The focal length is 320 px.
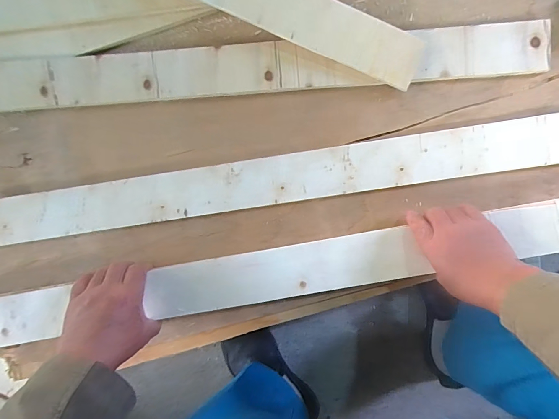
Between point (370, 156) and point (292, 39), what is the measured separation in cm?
20.0

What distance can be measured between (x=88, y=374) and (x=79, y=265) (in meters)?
0.20

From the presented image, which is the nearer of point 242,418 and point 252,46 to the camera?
point 242,418

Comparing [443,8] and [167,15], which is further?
[167,15]

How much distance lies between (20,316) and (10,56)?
0.41 metres

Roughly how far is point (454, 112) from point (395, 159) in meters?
0.12

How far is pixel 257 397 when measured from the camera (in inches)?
18.77

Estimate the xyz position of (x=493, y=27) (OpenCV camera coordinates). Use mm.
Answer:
(306, -260, 427)

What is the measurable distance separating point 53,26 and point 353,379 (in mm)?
832

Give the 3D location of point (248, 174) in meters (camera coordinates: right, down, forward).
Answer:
(-0.043, -0.052, 0.484)

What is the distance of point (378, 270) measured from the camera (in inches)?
17.08

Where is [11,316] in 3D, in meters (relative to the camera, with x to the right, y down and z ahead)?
(-0.374, 0.151, 0.498)

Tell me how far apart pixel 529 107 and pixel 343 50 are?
0.28m

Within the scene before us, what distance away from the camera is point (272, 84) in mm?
483

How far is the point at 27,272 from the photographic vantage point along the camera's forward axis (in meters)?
0.52

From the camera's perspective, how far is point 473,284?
0.34 meters

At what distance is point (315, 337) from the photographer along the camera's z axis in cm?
64.3

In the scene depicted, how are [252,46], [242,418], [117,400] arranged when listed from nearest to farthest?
[117,400]
[242,418]
[252,46]

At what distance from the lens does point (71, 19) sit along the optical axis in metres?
0.55

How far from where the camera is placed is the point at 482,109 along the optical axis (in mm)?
443

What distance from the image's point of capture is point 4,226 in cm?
53.3

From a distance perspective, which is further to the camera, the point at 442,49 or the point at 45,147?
the point at 45,147

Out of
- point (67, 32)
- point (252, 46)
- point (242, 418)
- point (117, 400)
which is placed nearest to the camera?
point (117, 400)
